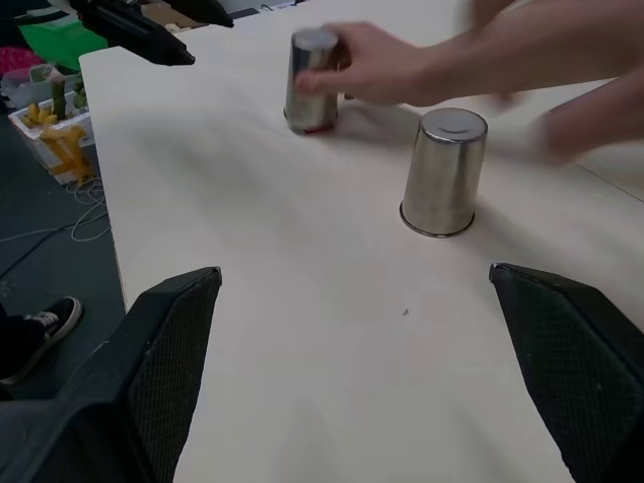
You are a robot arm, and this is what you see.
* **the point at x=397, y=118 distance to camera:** 16.8 in
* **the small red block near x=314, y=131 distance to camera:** 16.3 in
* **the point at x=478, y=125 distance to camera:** 10.3 in
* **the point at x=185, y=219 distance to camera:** 13.1 in
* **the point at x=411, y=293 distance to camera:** 10.5 in
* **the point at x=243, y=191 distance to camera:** 14.0 in
